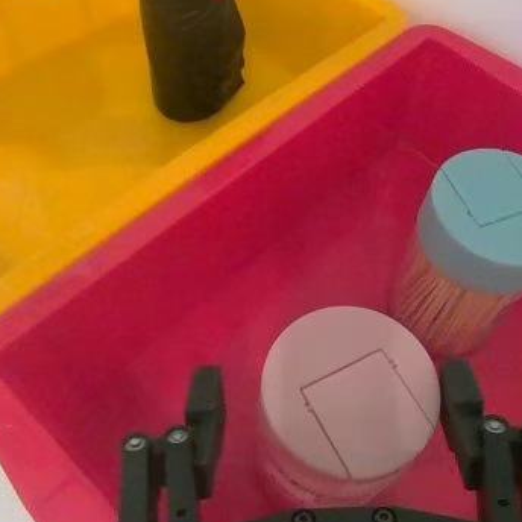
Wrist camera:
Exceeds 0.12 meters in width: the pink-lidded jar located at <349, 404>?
no
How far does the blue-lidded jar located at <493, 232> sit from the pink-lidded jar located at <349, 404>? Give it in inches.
About 3.0 inches.
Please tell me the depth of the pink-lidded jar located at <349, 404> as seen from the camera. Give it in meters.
Around 0.154 meters.
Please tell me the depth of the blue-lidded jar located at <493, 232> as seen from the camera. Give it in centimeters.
Approximately 19.0 centimeters.
